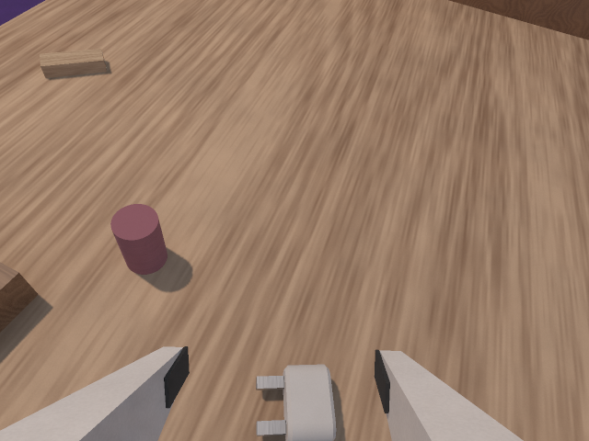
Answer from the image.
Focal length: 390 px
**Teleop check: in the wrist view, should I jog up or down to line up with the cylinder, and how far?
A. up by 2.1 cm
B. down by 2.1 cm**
A

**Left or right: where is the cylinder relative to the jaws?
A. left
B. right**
A

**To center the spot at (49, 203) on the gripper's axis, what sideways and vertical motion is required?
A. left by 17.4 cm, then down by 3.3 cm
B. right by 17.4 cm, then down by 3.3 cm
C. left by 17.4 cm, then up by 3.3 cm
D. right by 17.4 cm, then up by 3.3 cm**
C

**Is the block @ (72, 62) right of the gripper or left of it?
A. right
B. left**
B

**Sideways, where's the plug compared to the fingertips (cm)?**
Right by 0.5 cm.

